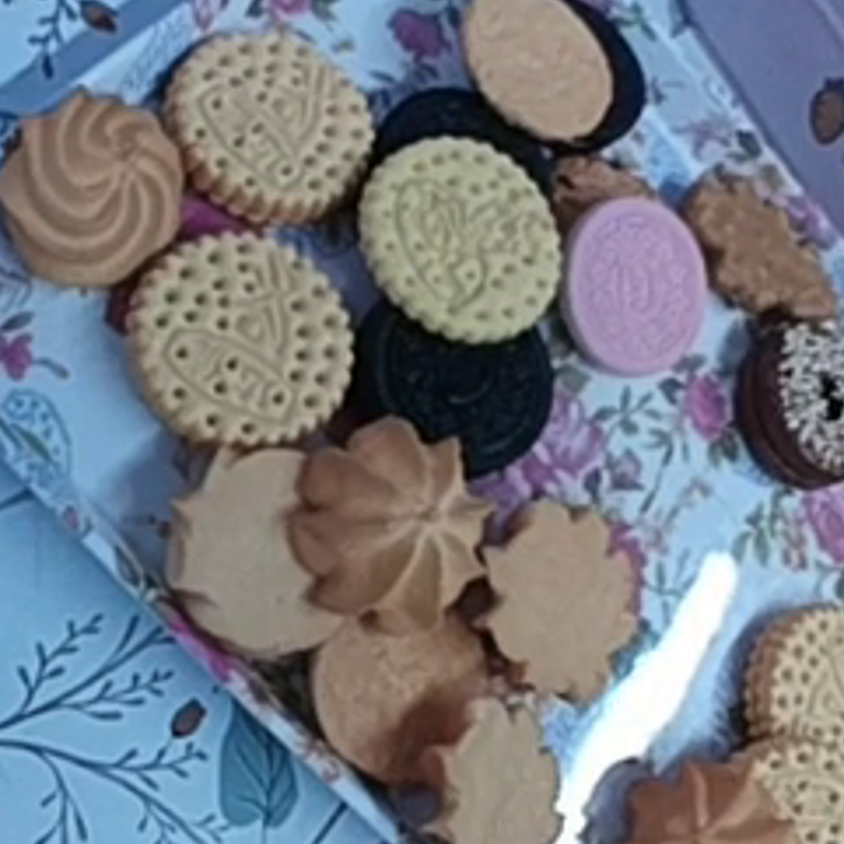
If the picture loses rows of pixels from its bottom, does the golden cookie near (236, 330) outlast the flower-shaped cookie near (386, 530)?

Yes

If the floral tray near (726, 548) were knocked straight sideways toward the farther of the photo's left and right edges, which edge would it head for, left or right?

Left

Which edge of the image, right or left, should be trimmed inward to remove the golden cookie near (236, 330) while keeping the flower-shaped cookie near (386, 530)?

Left

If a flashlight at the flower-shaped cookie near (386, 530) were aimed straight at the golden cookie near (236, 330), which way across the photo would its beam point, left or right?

Left

